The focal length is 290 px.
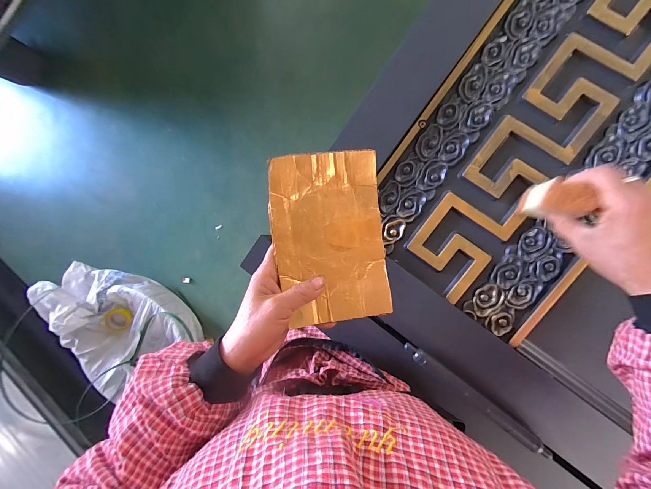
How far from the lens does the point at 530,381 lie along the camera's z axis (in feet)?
1.14

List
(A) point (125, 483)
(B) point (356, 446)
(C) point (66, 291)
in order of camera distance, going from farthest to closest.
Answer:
(C) point (66, 291) → (A) point (125, 483) → (B) point (356, 446)

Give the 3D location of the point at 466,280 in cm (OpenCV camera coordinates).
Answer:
(18.1, 4.7, 36.9)

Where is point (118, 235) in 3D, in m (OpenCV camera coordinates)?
(-0.997, -0.043, 1.386)

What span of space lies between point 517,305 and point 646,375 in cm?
12.7

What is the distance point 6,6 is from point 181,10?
599mm

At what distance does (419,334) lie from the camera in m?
0.36

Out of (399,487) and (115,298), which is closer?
(399,487)

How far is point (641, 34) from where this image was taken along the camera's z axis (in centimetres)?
32.9

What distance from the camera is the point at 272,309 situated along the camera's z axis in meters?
0.25

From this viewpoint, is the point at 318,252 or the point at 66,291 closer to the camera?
the point at 318,252

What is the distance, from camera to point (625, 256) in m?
0.25

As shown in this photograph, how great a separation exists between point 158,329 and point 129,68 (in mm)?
1224

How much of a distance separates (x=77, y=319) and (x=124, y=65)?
1.17 meters

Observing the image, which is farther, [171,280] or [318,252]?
[171,280]

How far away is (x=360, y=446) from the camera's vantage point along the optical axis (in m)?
0.21

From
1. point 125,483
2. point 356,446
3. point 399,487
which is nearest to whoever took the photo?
point 399,487

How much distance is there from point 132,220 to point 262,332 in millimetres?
1456

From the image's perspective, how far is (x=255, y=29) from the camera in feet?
4.09

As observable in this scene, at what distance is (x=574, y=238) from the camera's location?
0.925 ft

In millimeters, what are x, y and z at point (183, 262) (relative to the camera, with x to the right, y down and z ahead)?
(-658, 86, 1334)

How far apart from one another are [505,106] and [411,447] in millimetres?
392

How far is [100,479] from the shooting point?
0.24 meters
